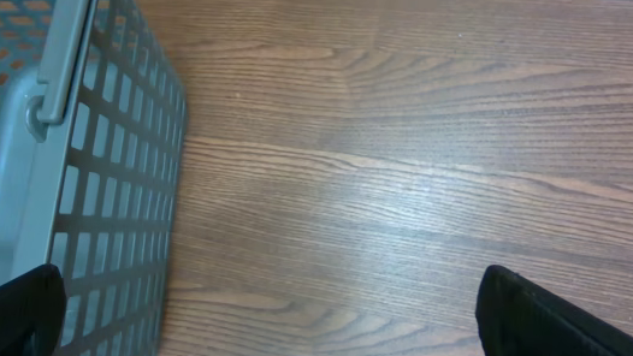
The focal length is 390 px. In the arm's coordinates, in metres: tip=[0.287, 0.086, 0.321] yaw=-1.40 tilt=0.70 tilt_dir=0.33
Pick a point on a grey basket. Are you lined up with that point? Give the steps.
Grey basket: at (93, 113)
Going straight down, the gripper lands at: (306, 254)
Error right in the image: about -0.127 m
Error up in the image: about 0.090 m
Image right, in the arm's axes = (cos(yaw), sin(yaw)) = (cos(-1.40), sin(-1.40)) = (0.170, -0.985)
Image up, in the arm's axes = (-sin(yaw), cos(yaw)) = (0.985, 0.170)
Move = error right * image right + error up * image up = -0.127 * (0.170, -0.985) + 0.090 * (0.985, 0.170) = (0.067, 0.140) m
Target = tip + move = (0.287, 0.086) + (0.067, 0.140) = (0.354, 0.226) m
Length of the move = sqrt(0.067^2 + 0.140^2) = 0.155 m
Lined up (within 0.02 m)? 0.155 >= 0.02, so no
